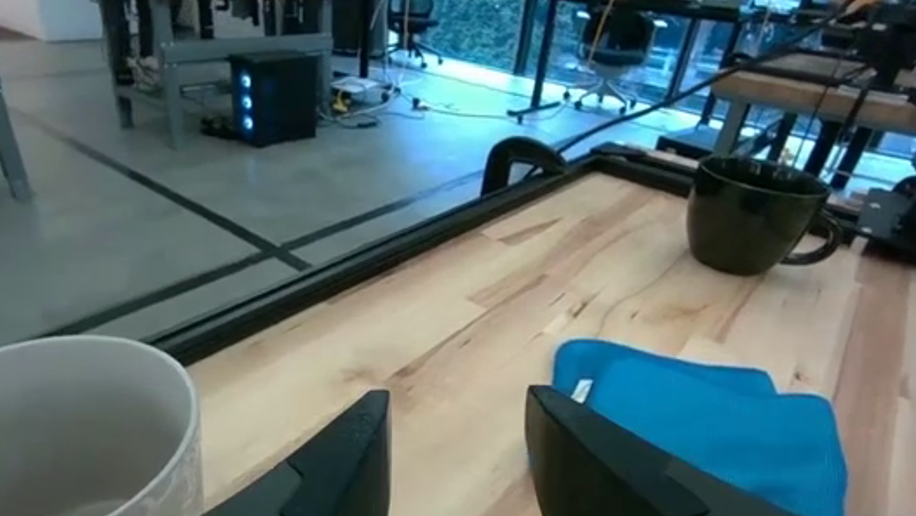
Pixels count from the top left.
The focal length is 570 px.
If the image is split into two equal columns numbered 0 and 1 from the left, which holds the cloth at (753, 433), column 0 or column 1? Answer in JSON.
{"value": "column 1"}
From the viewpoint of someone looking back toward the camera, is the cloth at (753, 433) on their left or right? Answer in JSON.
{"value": "left"}
